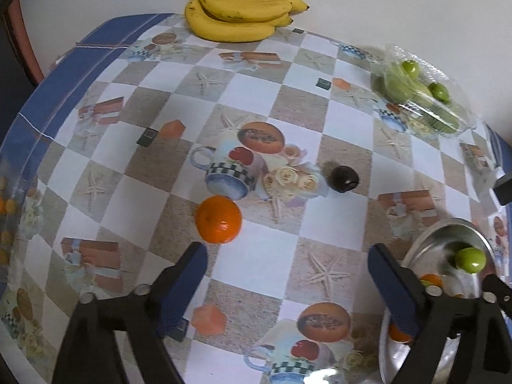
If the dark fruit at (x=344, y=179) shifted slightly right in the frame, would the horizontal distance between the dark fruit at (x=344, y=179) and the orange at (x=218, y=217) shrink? no
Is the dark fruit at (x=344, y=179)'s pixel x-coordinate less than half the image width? no
